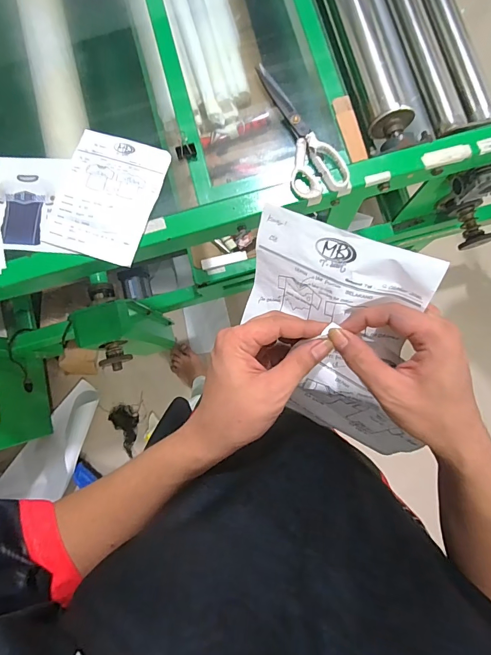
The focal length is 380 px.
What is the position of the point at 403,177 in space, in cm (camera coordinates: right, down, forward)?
(24.8, -23.5, 59.4)

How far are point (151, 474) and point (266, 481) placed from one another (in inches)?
3.69

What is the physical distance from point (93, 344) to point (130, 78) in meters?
1.040

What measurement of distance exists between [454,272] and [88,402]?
1401mm

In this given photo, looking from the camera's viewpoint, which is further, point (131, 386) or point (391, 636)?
point (131, 386)

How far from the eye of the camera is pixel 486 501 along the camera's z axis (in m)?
0.289

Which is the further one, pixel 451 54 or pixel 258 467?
pixel 451 54

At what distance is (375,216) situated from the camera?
136.4 cm

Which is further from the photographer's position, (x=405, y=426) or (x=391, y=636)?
(x=405, y=426)

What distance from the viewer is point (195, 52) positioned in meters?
0.938

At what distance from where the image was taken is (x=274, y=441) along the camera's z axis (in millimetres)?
392

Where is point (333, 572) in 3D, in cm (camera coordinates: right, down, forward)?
(5.4, 15.1, 24.1)

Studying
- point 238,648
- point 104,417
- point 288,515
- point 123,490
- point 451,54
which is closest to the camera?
point 238,648

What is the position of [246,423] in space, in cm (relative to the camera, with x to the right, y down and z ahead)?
(0.1, 7.2, 29.2)

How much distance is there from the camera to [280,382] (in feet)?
0.970

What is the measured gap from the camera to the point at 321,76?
0.608 metres

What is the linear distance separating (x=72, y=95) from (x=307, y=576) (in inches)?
46.24

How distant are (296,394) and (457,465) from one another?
0.482ft

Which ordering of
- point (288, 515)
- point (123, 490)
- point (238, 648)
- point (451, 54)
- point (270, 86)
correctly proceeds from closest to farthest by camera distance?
point (238, 648)
point (288, 515)
point (123, 490)
point (270, 86)
point (451, 54)

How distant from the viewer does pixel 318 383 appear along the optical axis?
340mm

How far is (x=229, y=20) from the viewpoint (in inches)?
37.33

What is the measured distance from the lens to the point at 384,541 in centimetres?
27.6

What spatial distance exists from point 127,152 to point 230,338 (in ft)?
1.557
